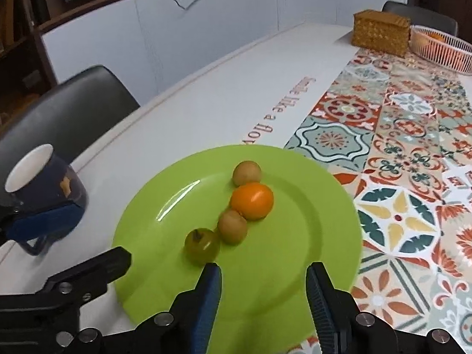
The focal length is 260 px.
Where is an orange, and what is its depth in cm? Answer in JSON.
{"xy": [253, 198], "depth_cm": 22.3}
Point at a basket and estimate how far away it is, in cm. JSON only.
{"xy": [377, 30], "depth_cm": 55.8}
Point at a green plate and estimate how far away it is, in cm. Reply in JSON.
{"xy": [313, 223], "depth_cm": 22.9}
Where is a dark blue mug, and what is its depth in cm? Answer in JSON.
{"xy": [40, 181], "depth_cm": 19.5}
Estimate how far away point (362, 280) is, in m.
0.199
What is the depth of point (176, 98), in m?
0.442
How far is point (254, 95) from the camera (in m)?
0.418
